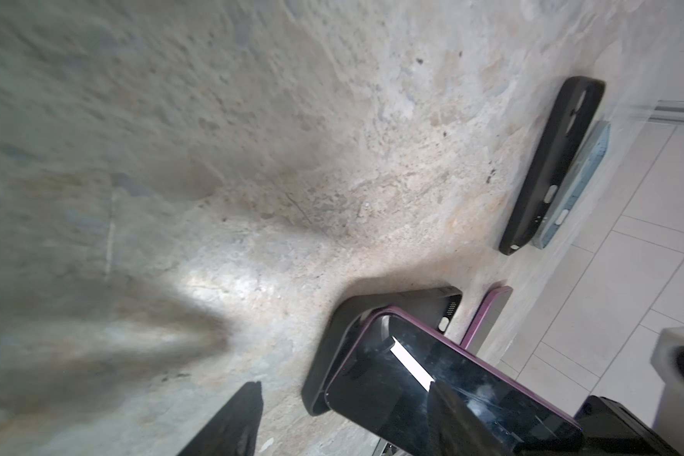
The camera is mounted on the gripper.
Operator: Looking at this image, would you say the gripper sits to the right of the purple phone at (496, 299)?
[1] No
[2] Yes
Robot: [1]
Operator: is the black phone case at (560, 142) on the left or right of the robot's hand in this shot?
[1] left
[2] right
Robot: [2]
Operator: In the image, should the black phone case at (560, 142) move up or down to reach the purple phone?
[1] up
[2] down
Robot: [2]
